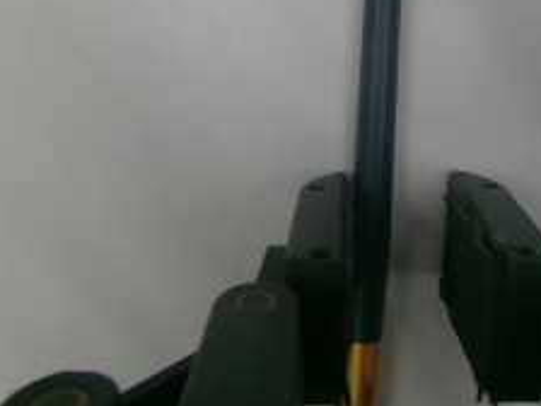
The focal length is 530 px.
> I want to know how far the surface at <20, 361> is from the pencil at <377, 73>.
4.1 inches
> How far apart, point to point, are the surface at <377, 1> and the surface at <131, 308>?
3.3 inches
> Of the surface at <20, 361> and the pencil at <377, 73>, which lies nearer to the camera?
the pencil at <377, 73>
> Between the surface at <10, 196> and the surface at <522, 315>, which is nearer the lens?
the surface at <522, 315>
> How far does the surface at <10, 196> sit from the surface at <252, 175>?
2.0 inches
